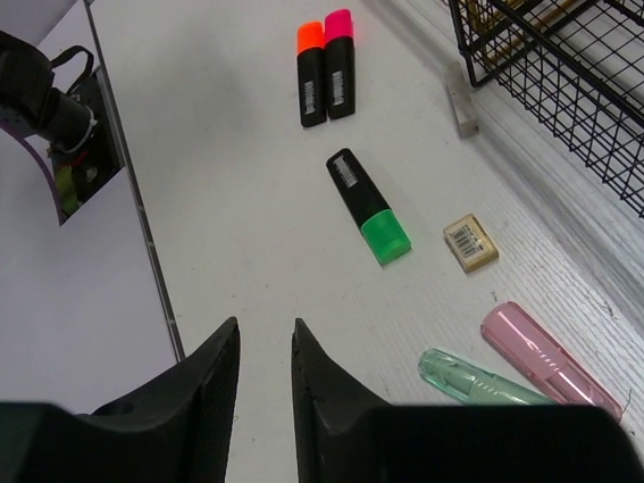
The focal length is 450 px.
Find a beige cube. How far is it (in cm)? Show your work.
Position in the image: (470, 242)
Opposite edges: (455, 222), (484, 265)
Span in the image = √((484 − 455)² + (265 − 222)²) = 52 px
True span ≈ 3.4 cm
Depth = focal length × true span / span in the image = 450 × 3.4 / 52 = 29.4 cm
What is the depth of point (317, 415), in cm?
7.3
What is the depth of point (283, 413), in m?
0.341
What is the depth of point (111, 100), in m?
0.588
